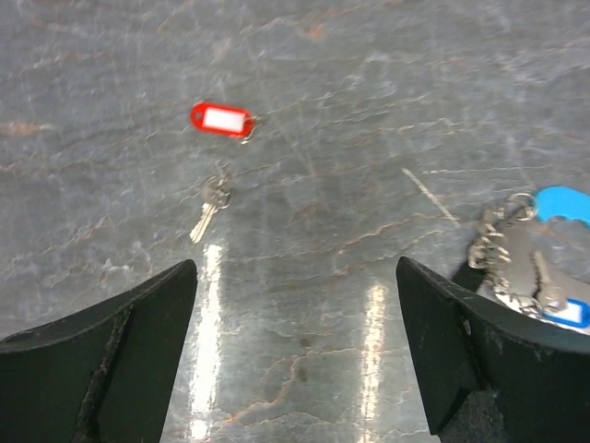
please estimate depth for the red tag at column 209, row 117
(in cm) 28.2
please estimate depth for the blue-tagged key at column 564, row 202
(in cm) 30.7
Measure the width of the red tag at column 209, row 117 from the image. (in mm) 22
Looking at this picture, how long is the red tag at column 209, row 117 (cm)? 5.0
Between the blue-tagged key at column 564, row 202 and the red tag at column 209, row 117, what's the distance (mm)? 306
